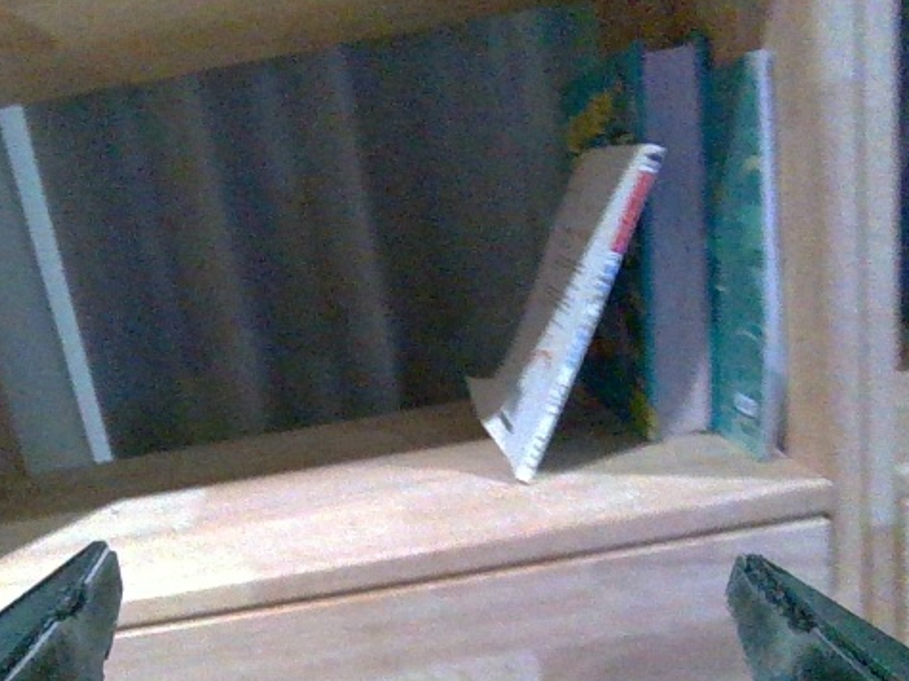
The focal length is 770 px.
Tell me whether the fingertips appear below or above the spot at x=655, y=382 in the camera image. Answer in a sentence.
The fingertips appear below the spot at x=655, y=382 in the camera image.
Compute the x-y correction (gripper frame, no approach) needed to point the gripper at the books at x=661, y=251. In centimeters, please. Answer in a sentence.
Aligning the claw with the books at x=661, y=251 in the gripper's frame takes 17.9 cm right and 7.5 cm down.
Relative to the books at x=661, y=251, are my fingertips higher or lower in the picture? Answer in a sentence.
In the picture, the fingertips appear lower than the books at x=661, y=251.
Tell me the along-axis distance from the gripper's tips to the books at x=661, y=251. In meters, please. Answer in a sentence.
The forward offset of the books at x=661, y=251 from the gripper's fingertips along the gripper's axis is 0.373 m.
